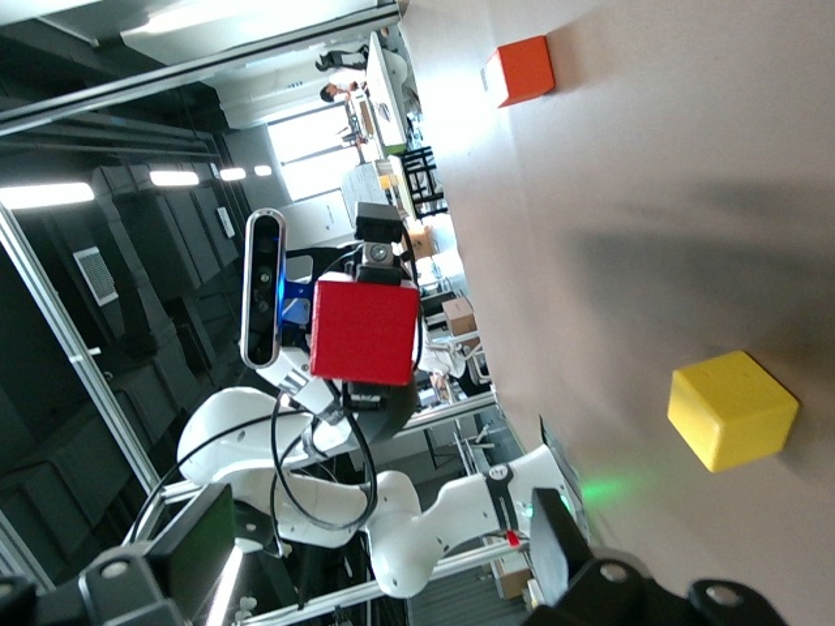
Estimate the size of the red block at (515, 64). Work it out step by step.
True span ≈ 5.2 cm
Edges: (510, 43), (525, 100)
Apparent span = √((525 - 510)² + (100 - 43)²) = 59 px
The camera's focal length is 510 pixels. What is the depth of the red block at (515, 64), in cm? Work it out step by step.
Distance = focal length · true span / apparent span = 510 · 5.2 / 59 = 44.9 cm
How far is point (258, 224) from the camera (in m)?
0.407
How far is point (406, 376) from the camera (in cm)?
36.6
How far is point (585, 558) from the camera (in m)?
0.113
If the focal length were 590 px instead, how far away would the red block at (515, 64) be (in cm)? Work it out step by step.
Distance = focal length · true span / apparent span = 590 · 5.2 / 59 = 52.0 cm
